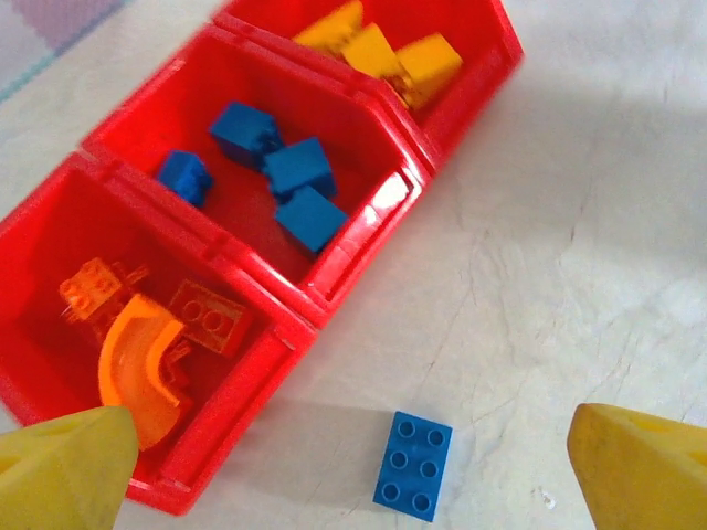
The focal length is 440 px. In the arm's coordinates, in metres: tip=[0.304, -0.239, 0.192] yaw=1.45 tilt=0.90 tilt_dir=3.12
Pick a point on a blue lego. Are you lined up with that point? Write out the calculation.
Blue lego: at (409, 485)
Where the gripper would land if it went straight down: (384, 452)
Error right in the image ≈ 0.012 m
Error up in the image ≈ -0.017 m
Image right, in the arm's axes = (cos(yaw), sin(yaw)) = (cos(1.45), sin(1.45)) = (0.121, 0.993)
Image up, in the arm's axes = (-sin(yaw), cos(yaw)) = (-0.993, 0.121)
Move = error right × image right + error up × image up = 0.012 × (0.121, 0.993) + (-0.017) × (-0.993, 0.121) = (0.018, 0.010) m
Target = tip + move = (0.304, -0.239) + (0.018, 0.010) = (0.322, -0.229) m
Length of the move = √(0.018² + 0.010²) = 0.021 m
Lined up (within 0.02 m)? 0.021 ≥ 0.02, so no
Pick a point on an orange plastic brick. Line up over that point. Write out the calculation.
Orange plastic brick: at (217, 320)
Where the gripper would land if it went straight down: (384, 452)
Error right in the image ≈ -0.101 m
Error up in the image ≈ 0.076 m
Image right, in the arm's axes = (cos(yaw), sin(yaw)) = (cos(1.45), sin(1.45)) = (0.121, 0.993)
Image up, in the arm's axes = (-sin(yaw), cos(yaw)) = (-0.993, 0.121)
Move = error right × image right + error up × image up = -0.101 × (0.121, 0.993) + 0.076 × (-0.993, 0.121) = (-0.088, -0.091) m
Target = tip + move = (0.304, -0.239) + (-0.088, -0.091) = (0.216, -0.330) m
Length of the move = √((-0.088)² + (-0.091)²) = 0.127 m
Already lined up (within 0.02 m)? 0.127 ≥ 0.02, so no
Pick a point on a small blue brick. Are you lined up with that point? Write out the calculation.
Small blue brick: at (244, 131)
Where the gripper would land if it went straight down: (384, 452)
Error right in the image ≈ -0.089 m
Error up in the image ≈ 0.209 m
Image right, in the arm's axes = (cos(yaw), sin(yaw)) = (cos(1.45), sin(1.45)) = (0.121, 0.993)
Image up, in the arm's axes = (-sin(yaw), cos(yaw)) = (-0.993, 0.121)
Move = error right × image right + error up × image up = -0.089 × (0.121, 0.993) + 0.209 × (-0.993, 0.121) = (-0.218, -0.063) m
Target = tip + move = (0.304, -0.239) + (-0.218, -0.063) = (0.086, -0.302) m
Length of the move = √((-0.218)² + (-0.063)²) = 0.227 m
Lined up (within 0.02 m)? 0.227 ≥ 0.02, so no
